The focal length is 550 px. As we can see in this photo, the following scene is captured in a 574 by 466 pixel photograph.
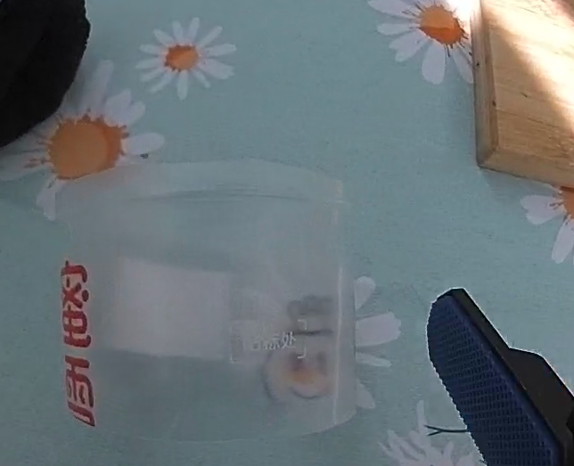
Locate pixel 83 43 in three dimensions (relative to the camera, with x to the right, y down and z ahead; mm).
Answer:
(-69, -64, 169)

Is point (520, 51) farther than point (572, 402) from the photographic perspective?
Yes

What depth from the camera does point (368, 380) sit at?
178 mm

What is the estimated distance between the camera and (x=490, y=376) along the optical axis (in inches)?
3.66

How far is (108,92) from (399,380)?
0.15m

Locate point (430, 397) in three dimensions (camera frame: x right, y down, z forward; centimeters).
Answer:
(5.0, 5.7, 17.9)

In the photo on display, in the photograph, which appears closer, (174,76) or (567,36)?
(174,76)

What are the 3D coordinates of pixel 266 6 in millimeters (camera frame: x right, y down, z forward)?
(-7, -93, 214)

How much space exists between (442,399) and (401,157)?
90 millimetres

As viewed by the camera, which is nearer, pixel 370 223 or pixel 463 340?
pixel 463 340

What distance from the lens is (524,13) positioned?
0.716 ft

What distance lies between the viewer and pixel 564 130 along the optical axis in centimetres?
20.2

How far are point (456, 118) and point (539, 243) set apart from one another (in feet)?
0.20

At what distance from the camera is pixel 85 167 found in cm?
18.1

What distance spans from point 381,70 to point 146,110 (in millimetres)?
95

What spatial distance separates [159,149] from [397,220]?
0.291 ft

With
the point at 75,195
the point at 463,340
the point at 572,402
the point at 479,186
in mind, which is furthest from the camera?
the point at 479,186

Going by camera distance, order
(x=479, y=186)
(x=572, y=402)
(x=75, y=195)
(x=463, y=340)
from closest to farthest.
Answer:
(x=572, y=402) → (x=463, y=340) → (x=75, y=195) → (x=479, y=186)

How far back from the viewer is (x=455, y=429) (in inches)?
6.98

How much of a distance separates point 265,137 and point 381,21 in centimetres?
7.8

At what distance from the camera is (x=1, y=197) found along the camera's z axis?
172 mm

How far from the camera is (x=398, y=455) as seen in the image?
172 millimetres

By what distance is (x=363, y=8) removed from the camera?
222mm
